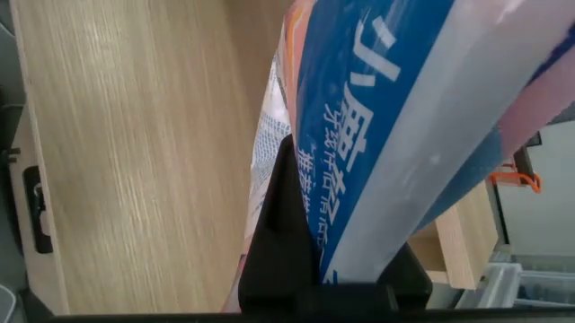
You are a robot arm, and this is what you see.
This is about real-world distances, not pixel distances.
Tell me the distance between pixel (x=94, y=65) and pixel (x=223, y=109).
About 0.170 m, straight-line.
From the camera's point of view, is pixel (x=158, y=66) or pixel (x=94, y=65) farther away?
Probably pixel (x=158, y=66).
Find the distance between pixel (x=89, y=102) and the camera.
About 0.315 m.
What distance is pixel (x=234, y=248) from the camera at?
Somewhere near 0.411 m.
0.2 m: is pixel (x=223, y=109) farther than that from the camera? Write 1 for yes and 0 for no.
1
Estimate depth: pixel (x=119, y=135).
Its depth is about 0.330 m.
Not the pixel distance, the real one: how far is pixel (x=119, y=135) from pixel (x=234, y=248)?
approx 0.209 m
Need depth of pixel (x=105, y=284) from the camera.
Close to 0.299 m.
